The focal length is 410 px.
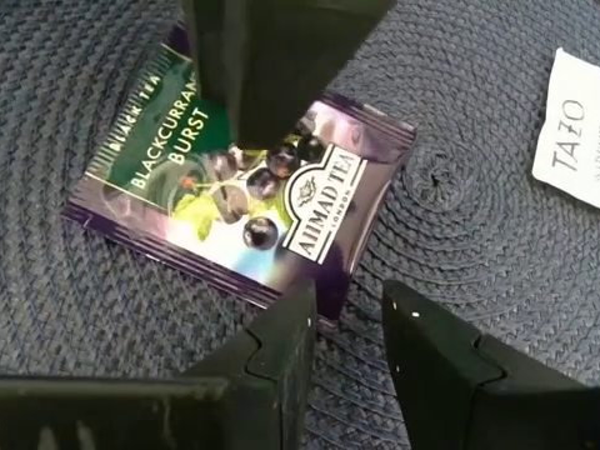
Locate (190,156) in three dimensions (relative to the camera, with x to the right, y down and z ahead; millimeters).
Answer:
(-30, -19, 111)

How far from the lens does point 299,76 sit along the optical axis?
7.9cm

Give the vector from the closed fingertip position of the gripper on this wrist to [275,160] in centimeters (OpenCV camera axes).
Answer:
(-1.7, -3.8, 0.6)

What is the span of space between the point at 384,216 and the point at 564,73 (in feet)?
0.32

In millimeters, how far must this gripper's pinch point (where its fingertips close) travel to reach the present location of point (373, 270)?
13

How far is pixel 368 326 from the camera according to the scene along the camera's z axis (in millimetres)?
107

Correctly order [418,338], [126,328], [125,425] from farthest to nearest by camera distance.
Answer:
1. [126,328]
2. [418,338]
3. [125,425]

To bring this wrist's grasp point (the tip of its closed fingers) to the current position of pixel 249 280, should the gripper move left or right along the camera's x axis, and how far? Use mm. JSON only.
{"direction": "left", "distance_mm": 23}

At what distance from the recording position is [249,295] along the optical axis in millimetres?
102

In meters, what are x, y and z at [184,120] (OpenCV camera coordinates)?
(-0.033, -0.029, 0.114)

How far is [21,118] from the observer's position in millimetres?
107

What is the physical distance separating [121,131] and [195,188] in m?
0.03

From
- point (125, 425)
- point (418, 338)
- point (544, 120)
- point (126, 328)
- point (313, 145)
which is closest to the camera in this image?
point (125, 425)

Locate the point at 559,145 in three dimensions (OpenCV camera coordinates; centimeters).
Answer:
(8.9, -2.7, 13.7)

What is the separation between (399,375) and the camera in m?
0.09

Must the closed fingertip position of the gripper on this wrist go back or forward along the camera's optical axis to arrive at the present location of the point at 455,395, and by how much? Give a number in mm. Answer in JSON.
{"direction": "back", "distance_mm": 48}

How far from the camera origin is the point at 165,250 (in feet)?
0.34

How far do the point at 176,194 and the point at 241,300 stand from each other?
33 millimetres

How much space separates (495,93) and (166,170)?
11.5 cm

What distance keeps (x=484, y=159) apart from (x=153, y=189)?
10.3 cm

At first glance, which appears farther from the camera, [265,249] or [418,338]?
[265,249]

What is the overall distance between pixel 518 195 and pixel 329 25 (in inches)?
3.64

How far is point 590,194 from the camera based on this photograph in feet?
0.44

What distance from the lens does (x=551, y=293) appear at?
4.74 inches

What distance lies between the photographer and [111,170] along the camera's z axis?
0.11 metres

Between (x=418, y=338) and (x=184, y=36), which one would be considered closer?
(x=418, y=338)

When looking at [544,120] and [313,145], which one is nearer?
[313,145]
